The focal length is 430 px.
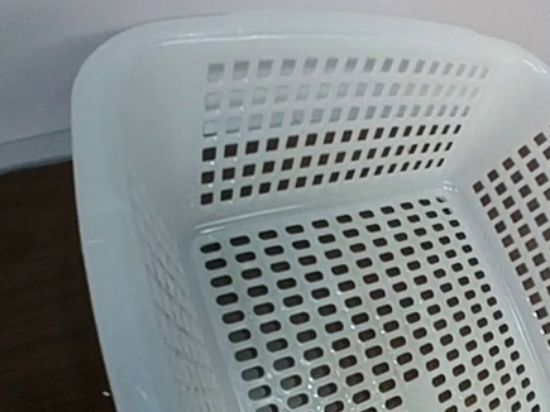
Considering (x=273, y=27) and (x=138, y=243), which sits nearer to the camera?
(x=138, y=243)

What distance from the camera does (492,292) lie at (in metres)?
0.24

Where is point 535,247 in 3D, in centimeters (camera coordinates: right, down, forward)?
(15.9, 2.1, 22.6)

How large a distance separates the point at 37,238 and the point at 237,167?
4.37 inches

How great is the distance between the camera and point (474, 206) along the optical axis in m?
0.26

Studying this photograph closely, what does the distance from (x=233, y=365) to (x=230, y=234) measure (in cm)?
6.7

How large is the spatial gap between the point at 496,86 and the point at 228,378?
0.694ft

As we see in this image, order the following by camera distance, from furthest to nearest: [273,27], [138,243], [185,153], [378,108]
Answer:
[378,108]
[185,153]
[273,27]
[138,243]

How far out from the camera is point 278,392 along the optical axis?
18.0 centimetres

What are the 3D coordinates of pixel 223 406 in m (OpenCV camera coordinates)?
(-0.023, 0.086, 0.168)

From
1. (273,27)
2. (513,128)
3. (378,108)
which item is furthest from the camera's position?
(513,128)

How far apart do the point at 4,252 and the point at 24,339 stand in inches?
1.92

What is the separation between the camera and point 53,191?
0.701ft

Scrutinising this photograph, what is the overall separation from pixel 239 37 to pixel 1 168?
16.5 centimetres

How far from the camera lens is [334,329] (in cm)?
20.4

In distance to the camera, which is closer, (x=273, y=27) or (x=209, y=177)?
(x=273, y=27)

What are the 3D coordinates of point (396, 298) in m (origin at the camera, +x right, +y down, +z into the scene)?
(0.066, 0.049, 0.218)

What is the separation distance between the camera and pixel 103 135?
0.370ft

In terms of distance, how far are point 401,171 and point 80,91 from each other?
0.609ft

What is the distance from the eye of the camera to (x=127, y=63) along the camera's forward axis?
0.429ft

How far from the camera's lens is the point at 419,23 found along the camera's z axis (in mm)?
179

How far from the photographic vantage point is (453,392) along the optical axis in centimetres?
19.7

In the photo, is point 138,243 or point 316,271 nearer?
point 138,243
